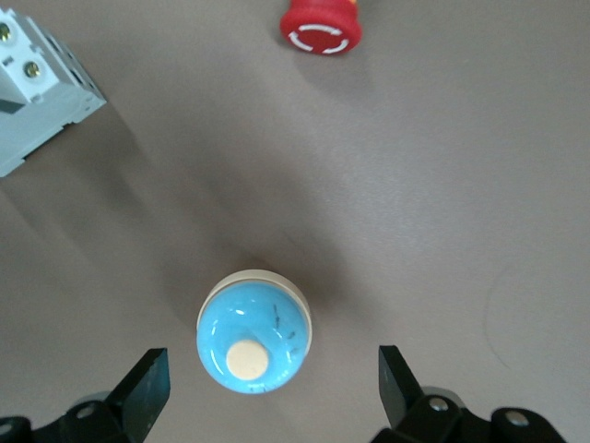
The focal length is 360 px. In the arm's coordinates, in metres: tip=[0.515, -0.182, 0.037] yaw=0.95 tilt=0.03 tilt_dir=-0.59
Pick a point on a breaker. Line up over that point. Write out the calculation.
Breaker: pixel (48, 92)
Going straight down, the gripper lands at: (274, 345)
Offset right in the image ≈ -0.094 m
Offset up in the image ≈ 0.117 m
Image right, in the arm's axes = (cos(yaw), sin(yaw)) = (cos(0.95), sin(0.95)) = (0.582, 0.813)
Image up, in the arm's axes = (-sin(yaw), cos(yaw)) = (-0.813, 0.582)
Move = offset right × image right + offset up × image up = -0.094 × (0.582, 0.813) + 0.117 × (-0.813, 0.582) = (-0.150, -0.008) m
New position = tip + move = (0.515, -0.182) + (-0.150, -0.008) = (0.365, -0.190) m
Length of the move = √((-0.150)² + (-0.008)²) = 0.150 m
Lined up already (within 0.02 m)? 0.150 ≥ 0.02, so no
